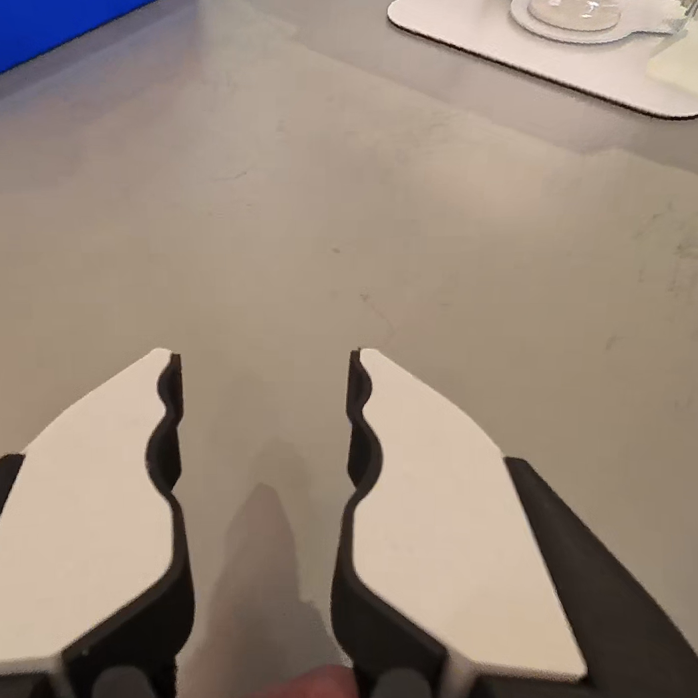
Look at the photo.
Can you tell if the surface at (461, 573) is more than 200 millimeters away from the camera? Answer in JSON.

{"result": false}

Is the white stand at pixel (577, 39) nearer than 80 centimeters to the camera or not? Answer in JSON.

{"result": true}

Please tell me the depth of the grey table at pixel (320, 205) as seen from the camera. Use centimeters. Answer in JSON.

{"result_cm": 29}

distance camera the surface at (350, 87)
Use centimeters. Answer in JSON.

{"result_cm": 36}

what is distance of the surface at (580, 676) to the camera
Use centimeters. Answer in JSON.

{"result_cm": 6}

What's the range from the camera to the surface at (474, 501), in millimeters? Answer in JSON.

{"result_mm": 85}

